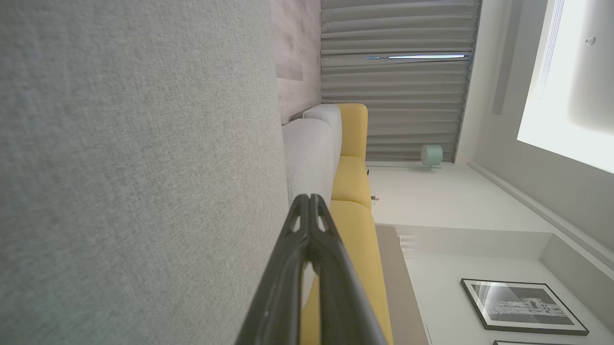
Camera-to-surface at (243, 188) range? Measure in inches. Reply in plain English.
The camera is 9.4 inches from the surface at (243, 188).
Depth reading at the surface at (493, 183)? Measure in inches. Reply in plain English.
Roughly 107.4 inches from the viewpoint.
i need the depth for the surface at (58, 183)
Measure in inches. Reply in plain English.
Around 3.5 inches.
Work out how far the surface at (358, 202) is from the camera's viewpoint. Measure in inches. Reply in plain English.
I'd say 69.9 inches.
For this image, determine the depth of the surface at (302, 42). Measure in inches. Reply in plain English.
It's roughly 83.5 inches from the lens.
